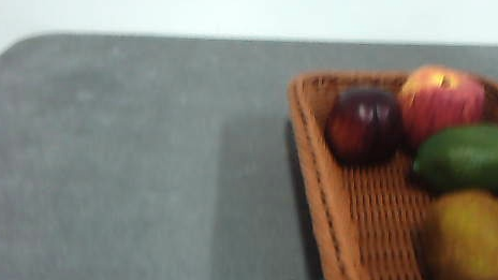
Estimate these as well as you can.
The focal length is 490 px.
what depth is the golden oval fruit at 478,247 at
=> 0.261m
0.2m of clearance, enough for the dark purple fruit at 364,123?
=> Yes
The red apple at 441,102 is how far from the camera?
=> 0.378m
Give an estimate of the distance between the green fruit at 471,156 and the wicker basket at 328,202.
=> 0.130m
